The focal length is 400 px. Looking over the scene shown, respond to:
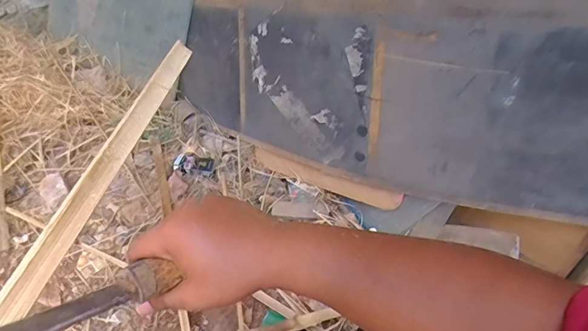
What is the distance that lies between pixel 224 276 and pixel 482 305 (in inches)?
7.42

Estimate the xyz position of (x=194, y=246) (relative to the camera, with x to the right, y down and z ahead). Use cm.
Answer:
(-7.7, 6.2, 31.1)

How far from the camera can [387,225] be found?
972mm

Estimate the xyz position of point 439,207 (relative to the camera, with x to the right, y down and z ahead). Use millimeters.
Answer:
(312, 89, 867)

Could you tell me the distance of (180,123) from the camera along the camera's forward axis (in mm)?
1249

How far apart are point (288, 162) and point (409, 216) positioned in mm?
344

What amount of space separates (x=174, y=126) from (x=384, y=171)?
2.224 feet

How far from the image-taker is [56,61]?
1392mm

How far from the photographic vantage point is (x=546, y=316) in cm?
28.4

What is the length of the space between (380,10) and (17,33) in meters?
1.38

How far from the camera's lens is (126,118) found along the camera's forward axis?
398 mm

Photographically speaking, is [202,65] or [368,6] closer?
[368,6]

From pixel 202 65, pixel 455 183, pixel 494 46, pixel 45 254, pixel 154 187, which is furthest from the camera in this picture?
pixel 202 65

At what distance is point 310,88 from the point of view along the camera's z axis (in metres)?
0.94

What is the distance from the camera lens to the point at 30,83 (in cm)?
124.0

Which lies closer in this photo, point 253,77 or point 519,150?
point 519,150

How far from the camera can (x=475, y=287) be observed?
0.29 metres

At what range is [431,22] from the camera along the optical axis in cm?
71.9

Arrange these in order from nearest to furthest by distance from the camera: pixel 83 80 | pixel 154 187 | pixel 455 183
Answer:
pixel 455 183 < pixel 154 187 < pixel 83 80

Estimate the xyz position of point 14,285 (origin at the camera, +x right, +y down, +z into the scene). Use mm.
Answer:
(-202, 87, 293)

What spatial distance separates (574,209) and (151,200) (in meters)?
0.94

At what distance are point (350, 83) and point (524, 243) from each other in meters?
0.51

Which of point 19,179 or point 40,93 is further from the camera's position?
point 40,93
